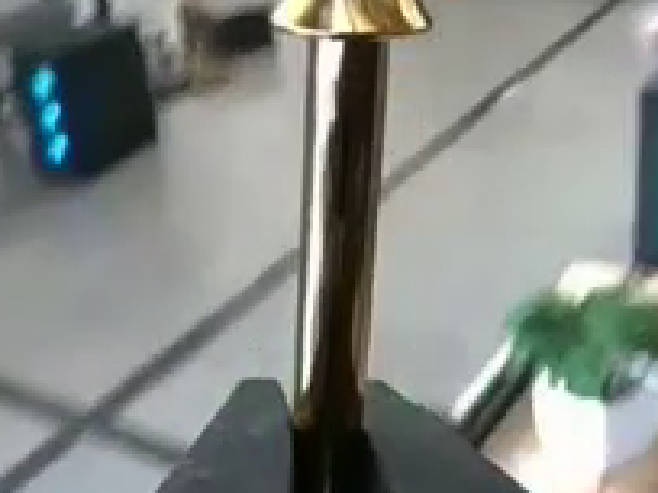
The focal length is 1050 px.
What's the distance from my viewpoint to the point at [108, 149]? 12.3 ft
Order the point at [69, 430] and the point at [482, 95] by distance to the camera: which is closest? The point at [69, 430]
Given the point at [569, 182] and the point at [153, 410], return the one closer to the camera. The point at [153, 410]
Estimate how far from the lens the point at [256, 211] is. 10.9 ft
